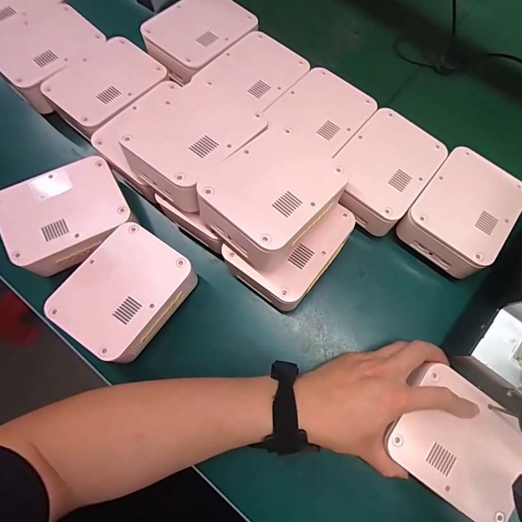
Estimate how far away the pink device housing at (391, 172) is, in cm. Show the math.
Opposite edges: (424, 130), (356, 222)
Real size ≈ 13.2 cm
Size in the image = √((424 - 356)² + (222 - 130)²) = 114 px
Focal length ≈ 350 px
Depth = focal length · real size / size in the image = 350 · 13.2 / 114 = 40.5 cm
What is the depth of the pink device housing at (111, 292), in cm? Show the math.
Opposite edges: (162, 241), (78, 342)
Real size ≈ 14.4 cm
Size in the image = √((162 - 78)² + (342 - 241)²) = 131 px
Depth = focal length · real size / size in the image = 350 · 14.4 / 131 = 38.5 cm
